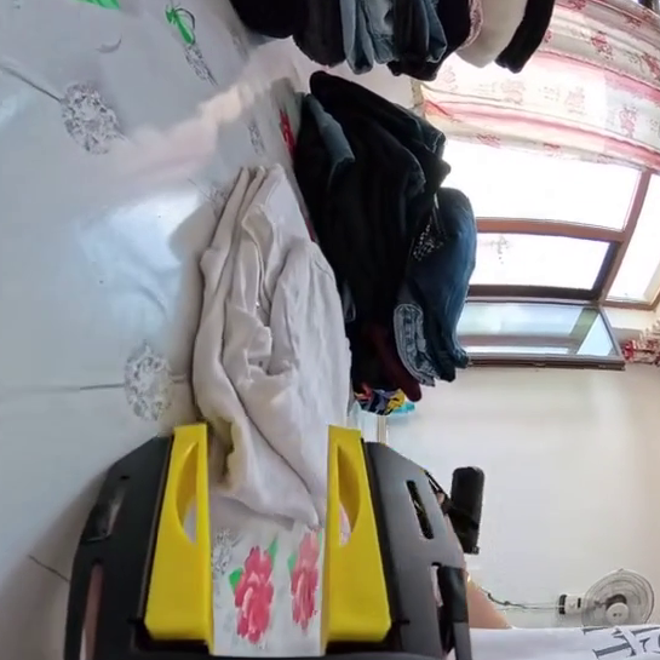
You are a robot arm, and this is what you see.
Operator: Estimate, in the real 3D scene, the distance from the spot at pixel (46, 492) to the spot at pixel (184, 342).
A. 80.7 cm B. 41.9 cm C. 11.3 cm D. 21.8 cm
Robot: C
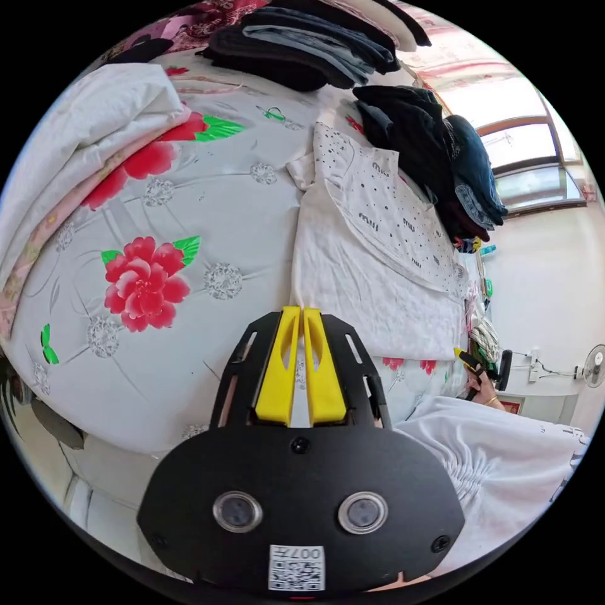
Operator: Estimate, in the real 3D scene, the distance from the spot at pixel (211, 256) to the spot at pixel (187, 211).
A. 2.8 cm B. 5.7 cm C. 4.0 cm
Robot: B
